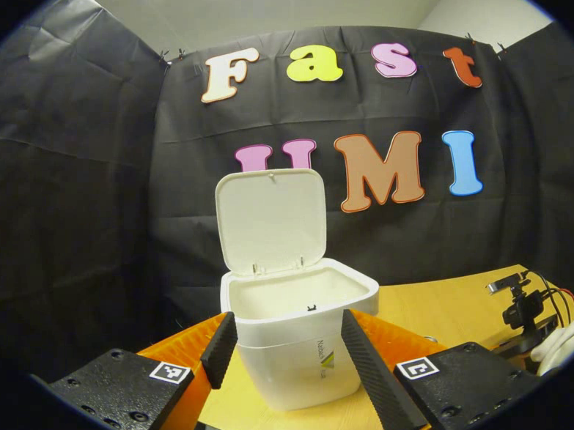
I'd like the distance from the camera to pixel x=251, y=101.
around 787 millimeters

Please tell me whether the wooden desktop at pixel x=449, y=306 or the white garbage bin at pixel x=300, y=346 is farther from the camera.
the wooden desktop

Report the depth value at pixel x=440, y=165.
around 706 millimeters

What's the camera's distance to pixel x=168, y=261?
around 919 millimeters

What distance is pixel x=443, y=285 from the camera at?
around 633 millimeters

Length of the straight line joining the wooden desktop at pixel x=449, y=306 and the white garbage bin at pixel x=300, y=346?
around 539 millimeters

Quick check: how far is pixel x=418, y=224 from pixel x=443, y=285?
around 273 millimeters

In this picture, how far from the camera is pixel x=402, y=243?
around 773 millimeters

